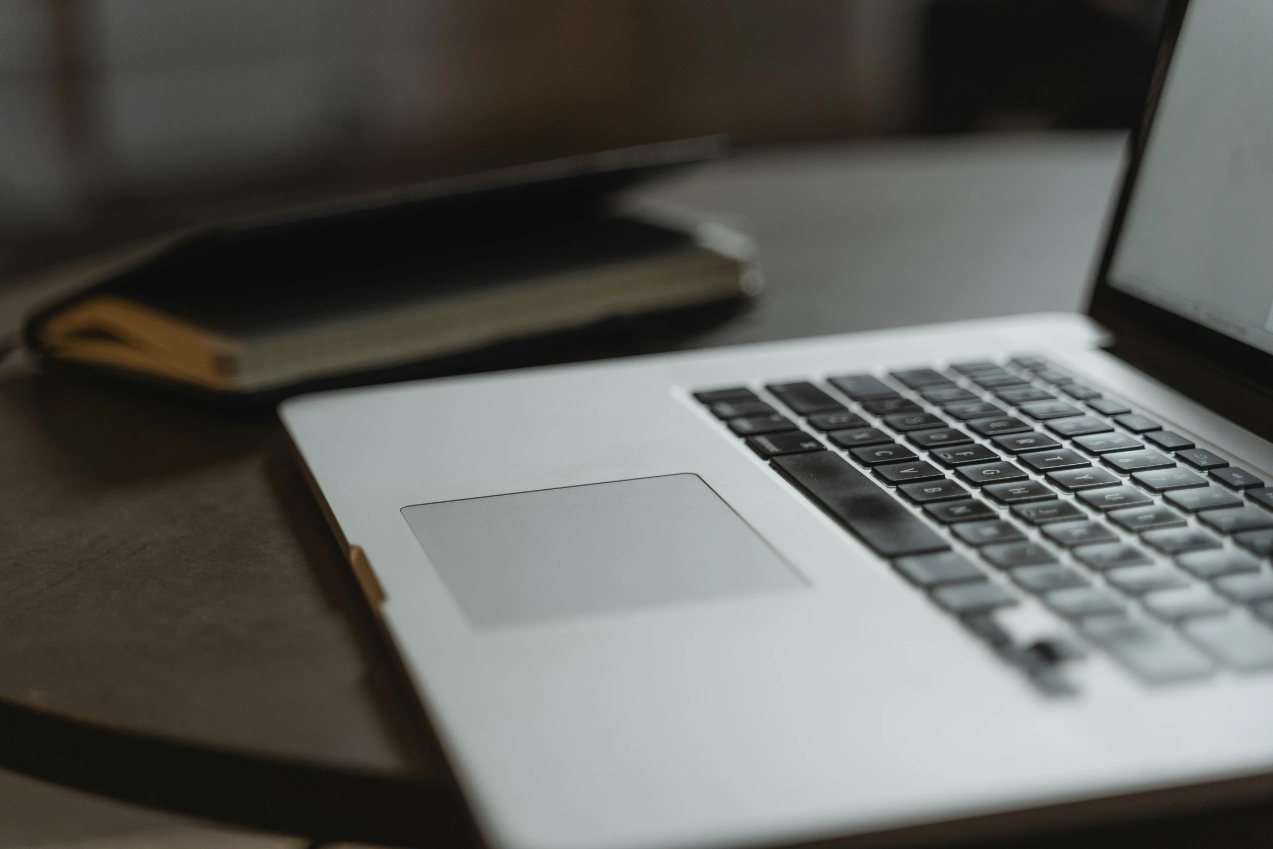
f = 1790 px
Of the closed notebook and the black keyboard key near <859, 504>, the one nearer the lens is the black keyboard key.
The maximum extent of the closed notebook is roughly 23.1 cm.
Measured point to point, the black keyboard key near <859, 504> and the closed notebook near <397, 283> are 22.6 cm apart.
